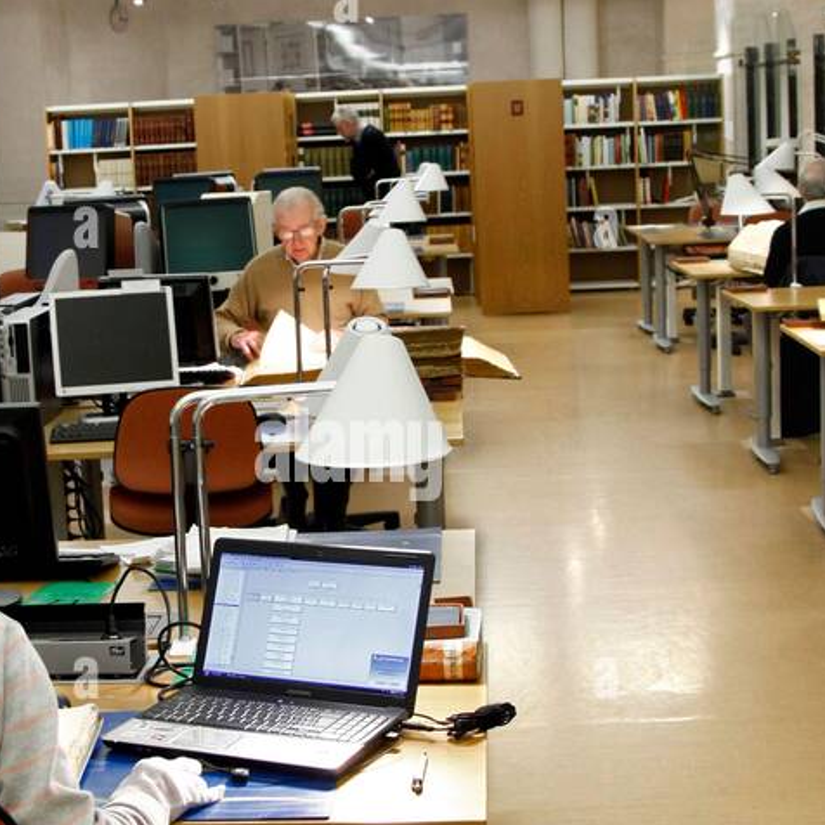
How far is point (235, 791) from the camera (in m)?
2.91
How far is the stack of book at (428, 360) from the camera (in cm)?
643.8
